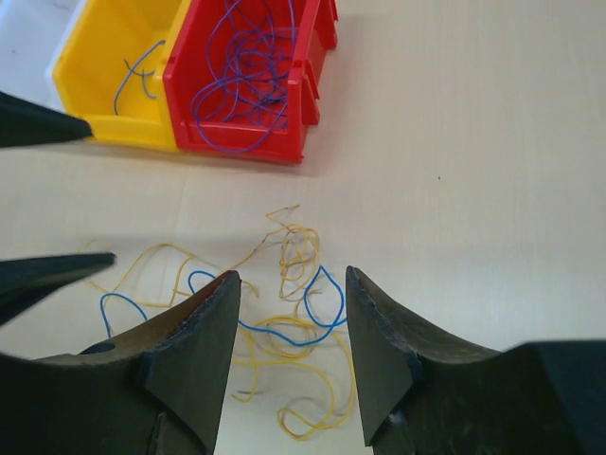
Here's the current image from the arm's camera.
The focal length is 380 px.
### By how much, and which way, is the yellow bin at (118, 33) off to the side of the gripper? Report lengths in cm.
19.2 cm left

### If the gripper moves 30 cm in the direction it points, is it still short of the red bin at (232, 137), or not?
no

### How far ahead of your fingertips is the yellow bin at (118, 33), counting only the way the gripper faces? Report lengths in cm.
around 33.4 cm

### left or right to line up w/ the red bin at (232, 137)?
left

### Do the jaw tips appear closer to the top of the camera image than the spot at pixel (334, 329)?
yes

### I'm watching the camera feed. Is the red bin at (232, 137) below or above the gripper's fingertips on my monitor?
above

